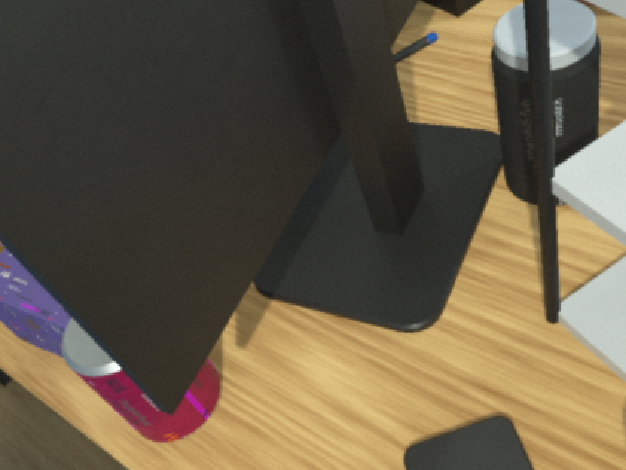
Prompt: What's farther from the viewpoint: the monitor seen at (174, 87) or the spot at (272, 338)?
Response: spot at (272, 338)

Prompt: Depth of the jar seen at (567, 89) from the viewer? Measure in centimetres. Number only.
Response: 47.8

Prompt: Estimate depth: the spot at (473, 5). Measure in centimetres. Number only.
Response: 77.9

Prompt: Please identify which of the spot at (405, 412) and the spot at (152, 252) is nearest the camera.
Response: spot at (152, 252)

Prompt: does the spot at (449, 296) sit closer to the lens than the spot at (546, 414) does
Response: Nope.

